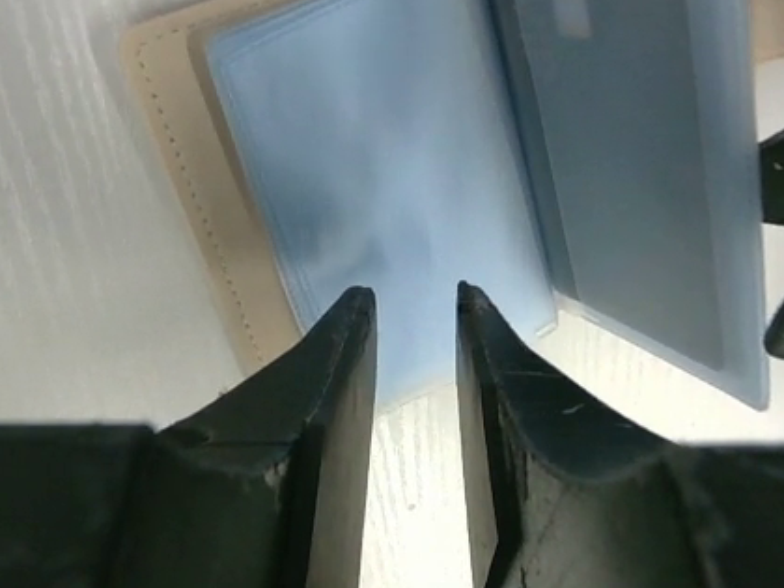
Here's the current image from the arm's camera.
the grey credit card at column 592, row 23 left or right of hand ... Right.
the grey credit card at column 592, row 23 approach-axis distance ahead of gripper ... 31 mm.
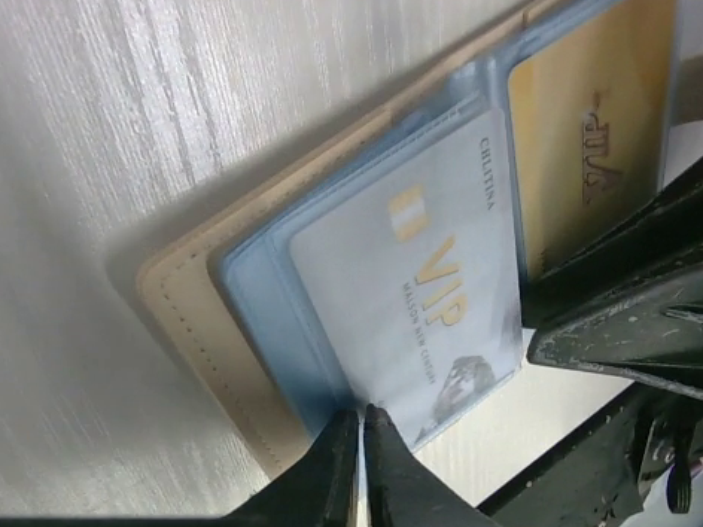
the gold credit card at column 589, row 100 left or right of hand ... Right.
the gold credit card at column 589, row 100 approach-axis distance ahead of gripper ... 65 mm.
